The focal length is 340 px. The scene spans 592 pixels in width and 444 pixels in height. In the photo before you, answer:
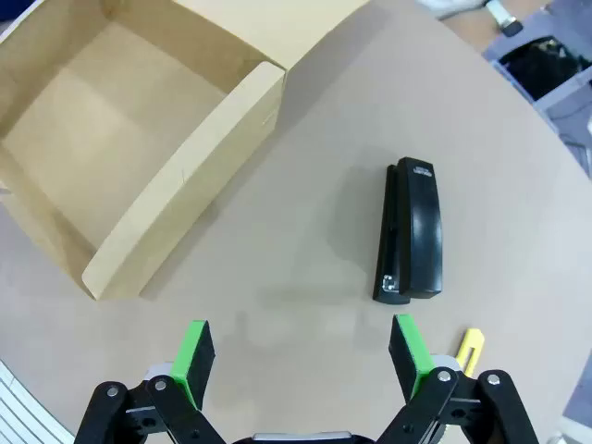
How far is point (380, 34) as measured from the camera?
12.34 inches

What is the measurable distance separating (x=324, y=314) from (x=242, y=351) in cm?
7.1

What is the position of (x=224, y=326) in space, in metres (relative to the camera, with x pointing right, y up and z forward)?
(-0.056, -0.076, 0.247)

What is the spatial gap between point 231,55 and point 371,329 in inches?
9.48

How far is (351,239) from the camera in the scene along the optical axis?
0.273m

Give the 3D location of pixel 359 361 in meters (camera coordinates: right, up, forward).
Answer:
(0.052, -0.110, 0.258)

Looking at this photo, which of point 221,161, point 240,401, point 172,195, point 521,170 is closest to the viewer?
point 172,195

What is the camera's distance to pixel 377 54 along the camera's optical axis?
30.8 centimetres

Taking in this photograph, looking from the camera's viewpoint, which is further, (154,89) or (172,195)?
(154,89)

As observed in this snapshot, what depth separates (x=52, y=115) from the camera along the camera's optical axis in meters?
0.250

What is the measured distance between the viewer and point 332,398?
250mm

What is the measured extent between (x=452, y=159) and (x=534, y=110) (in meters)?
0.178

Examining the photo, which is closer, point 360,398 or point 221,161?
point 221,161

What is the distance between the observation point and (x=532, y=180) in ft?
1.035

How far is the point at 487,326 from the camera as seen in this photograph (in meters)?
0.280

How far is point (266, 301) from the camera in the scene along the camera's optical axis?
0.255 meters

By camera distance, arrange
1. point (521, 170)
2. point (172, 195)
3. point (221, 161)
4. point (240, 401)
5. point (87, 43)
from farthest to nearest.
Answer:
1. point (521, 170)
2. point (87, 43)
3. point (240, 401)
4. point (221, 161)
5. point (172, 195)

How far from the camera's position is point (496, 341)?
27.9 centimetres

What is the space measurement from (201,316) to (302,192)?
0.128m

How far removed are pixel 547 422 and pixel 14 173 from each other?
622mm

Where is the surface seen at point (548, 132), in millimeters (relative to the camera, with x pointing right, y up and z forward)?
(327, 124, 334)

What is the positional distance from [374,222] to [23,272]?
1.039ft

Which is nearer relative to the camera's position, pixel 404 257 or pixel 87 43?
pixel 404 257
